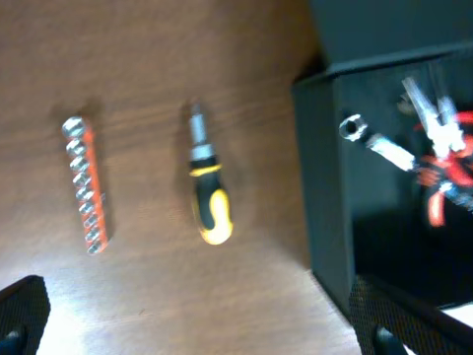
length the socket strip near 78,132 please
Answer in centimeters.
12cm.

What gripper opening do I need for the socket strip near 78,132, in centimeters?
Around 2cm across.

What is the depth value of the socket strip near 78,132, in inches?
It's 10in away.

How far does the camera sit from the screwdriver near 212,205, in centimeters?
It's about 27cm away.

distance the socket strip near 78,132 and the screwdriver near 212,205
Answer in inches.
Roughly 5in.

